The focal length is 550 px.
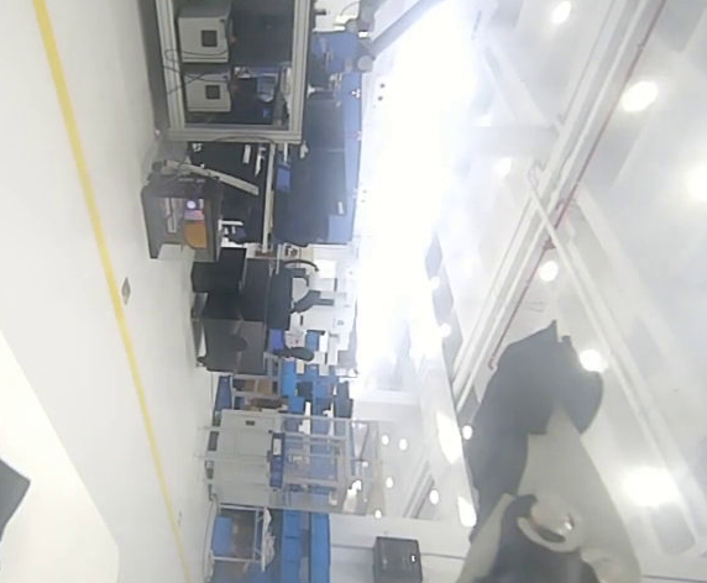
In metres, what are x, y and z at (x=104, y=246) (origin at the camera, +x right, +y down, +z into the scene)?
(-1.192, -0.210, 2.423)

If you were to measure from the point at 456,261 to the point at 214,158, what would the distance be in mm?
7300

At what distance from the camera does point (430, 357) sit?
387.93 inches

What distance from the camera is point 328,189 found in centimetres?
355.3

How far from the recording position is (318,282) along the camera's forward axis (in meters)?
5.08

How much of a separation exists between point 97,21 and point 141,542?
9.851 ft

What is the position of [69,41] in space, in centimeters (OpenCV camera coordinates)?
(-111.2, -96.9, 200.5)

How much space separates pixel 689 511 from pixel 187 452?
6495mm

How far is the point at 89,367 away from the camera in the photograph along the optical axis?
2.29m

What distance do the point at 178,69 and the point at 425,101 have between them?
7.38 metres

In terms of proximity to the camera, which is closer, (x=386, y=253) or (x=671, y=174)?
(x=671, y=174)

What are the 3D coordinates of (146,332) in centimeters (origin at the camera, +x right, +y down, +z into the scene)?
(-130.8, 26.6, 321.2)

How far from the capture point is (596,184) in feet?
31.67

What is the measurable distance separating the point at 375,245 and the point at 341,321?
4.59m

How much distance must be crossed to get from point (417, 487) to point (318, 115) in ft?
21.85

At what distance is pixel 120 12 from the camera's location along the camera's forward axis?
2.57 meters

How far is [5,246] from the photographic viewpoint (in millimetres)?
1549

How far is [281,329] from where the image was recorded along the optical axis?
16.765ft

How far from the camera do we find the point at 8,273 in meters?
1.56
